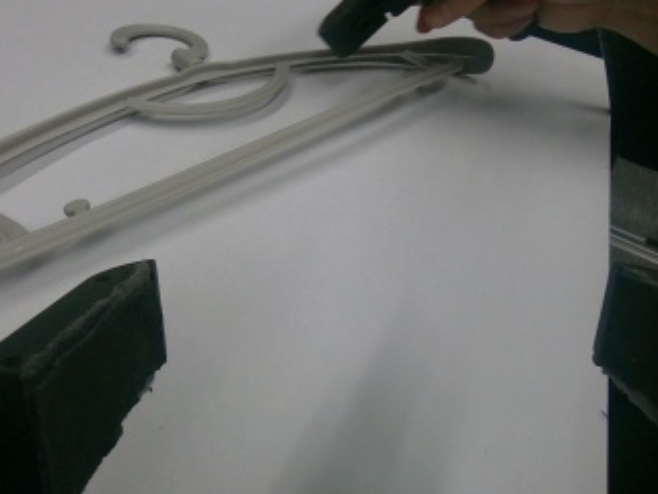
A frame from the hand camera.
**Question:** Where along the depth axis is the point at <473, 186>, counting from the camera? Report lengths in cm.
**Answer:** Around 27.7 cm

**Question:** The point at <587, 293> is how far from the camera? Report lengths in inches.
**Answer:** Around 9.1 in

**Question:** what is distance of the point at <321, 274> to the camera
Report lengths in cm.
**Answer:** Around 21.3 cm

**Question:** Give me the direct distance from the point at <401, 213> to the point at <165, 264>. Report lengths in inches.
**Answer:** Around 5.0 in

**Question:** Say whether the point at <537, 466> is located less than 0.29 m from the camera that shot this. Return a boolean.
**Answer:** True

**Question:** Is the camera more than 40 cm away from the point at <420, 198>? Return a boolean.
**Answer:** False

